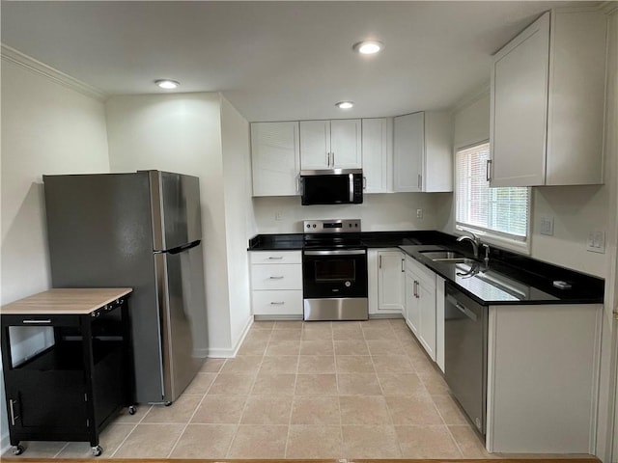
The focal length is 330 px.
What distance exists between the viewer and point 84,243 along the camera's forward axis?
7.33ft

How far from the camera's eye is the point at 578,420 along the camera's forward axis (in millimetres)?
1758

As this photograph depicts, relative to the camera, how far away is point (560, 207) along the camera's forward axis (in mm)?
2004

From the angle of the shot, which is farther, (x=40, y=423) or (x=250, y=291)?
(x=250, y=291)

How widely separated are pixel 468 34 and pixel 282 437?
2597 mm

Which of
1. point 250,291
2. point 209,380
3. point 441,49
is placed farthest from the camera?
point 250,291

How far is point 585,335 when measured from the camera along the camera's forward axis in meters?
1.71

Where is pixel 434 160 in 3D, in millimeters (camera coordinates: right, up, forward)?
(1379, 782, 3654)

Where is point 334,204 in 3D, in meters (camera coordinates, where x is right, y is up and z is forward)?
(0.33, 0.34, 4.28)

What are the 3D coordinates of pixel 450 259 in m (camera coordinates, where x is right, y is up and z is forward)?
(1.34, -0.27, 3.14)

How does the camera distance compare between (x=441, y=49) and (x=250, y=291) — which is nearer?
(x=441, y=49)

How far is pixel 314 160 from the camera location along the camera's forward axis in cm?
402

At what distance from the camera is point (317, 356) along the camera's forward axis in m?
3.04

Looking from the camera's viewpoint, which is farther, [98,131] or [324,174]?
[324,174]

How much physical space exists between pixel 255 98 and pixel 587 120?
2.42m

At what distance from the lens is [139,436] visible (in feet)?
6.77

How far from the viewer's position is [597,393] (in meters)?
1.72

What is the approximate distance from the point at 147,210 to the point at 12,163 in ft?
2.67

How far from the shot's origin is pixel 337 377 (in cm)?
267

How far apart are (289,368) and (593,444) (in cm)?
199

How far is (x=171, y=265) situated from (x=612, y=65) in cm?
276

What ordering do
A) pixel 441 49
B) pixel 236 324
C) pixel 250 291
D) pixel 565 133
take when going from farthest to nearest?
pixel 250 291 → pixel 236 324 → pixel 441 49 → pixel 565 133

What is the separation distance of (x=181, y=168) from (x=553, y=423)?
10.2 feet
